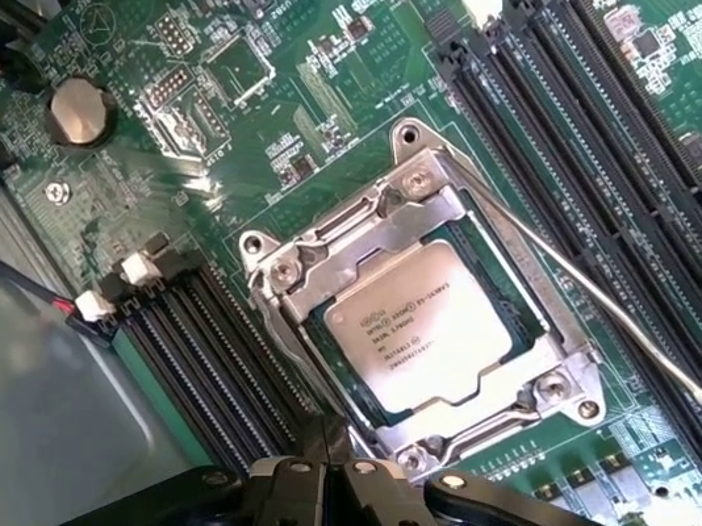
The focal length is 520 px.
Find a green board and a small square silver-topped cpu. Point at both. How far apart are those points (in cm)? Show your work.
Green board: pixel (259, 112), depth: about 15.7 cm
Small square silver-topped cpu: pixel (417, 328), depth: about 15.0 cm
Difference in the image plane: about 8.0 cm
Depth difference = 15.7 - 15.0 = 0.7 cm
Total distance = sqrt(difference in the image plane^2 + depth difference^2) = sqrt(8.0^2 + 0.7^2) = 8.0 cm
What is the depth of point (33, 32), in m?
0.176
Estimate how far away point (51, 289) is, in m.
0.175
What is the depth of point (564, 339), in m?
0.146
